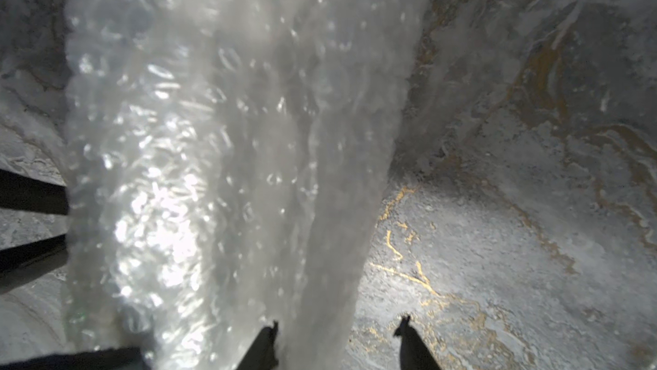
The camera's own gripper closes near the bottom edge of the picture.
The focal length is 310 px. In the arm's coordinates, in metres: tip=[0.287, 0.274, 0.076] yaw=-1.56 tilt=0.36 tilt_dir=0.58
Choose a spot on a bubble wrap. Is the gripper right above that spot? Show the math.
Bubble wrap: pixel (243, 11)
Where the gripper would land: (370, 258)
Offset right in the picture ≈ -0.023 m
Offset up in the picture ≈ 0.088 m
Picture right, in the arm's axes = (cos(yaw), sin(yaw)) = (cos(-1.56), sin(-1.56)) = (0.011, -1.000)
Picture up, in the arm's axes = (-sin(yaw), cos(yaw)) = (1.000, 0.011)
Move = offset right × picture right + offset up × picture up = -0.023 × (0.011, -1.000) + 0.088 × (1.000, 0.011) = (0.088, 0.024) m
Target = tip + move = (0.287, 0.274) + (0.088, 0.024) = (0.375, 0.298) m
Length of the move = √(0.088² + 0.024²) = 0.091 m
Lined up (within 0.02 m)? 0.091 ≥ 0.02, so no
